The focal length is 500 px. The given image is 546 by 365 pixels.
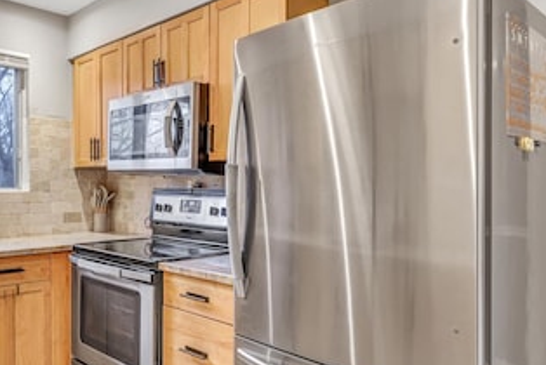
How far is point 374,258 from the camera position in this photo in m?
1.46

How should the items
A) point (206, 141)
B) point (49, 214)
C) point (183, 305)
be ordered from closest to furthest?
point (183, 305), point (206, 141), point (49, 214)

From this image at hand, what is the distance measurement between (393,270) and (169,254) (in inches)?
54.6

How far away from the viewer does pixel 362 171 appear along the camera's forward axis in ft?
4.89

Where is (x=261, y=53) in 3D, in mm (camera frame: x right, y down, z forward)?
(-50, -438, 1741)

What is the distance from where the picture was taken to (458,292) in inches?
52.2

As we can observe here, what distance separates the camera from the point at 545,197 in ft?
5.55

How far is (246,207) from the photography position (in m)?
1.78

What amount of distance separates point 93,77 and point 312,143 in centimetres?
229

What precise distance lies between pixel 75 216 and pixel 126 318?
4.65 ft

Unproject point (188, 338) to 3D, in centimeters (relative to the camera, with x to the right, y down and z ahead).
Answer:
(-37, 68, 214)

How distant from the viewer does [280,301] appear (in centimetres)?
168

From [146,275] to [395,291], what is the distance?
4.05ft

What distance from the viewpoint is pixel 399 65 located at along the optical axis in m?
1.43

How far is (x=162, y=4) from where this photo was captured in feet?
9.16

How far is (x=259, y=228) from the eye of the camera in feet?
5.74

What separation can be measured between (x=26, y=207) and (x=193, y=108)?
5.14ft

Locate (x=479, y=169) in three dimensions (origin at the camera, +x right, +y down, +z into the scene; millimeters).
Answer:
(482, -29, 1312)

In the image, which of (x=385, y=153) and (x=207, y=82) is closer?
(x=385, y=153)

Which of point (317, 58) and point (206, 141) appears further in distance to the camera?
point (206, 141)

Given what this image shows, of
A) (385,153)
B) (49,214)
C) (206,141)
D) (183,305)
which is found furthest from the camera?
(49,214)

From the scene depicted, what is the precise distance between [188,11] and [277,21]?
64 centimetres

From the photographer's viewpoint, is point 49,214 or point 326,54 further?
point 49,214
